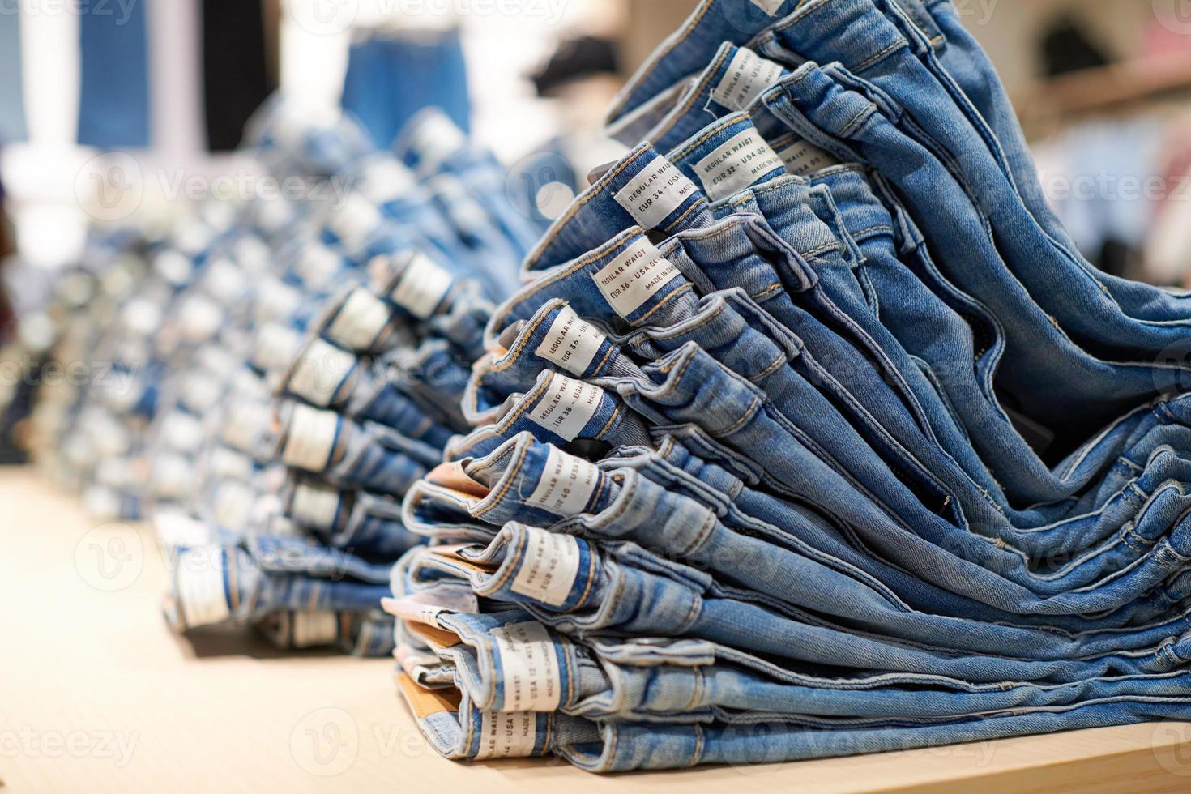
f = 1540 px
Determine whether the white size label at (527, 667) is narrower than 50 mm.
yes
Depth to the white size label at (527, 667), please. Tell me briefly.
Looks like 713 mm.
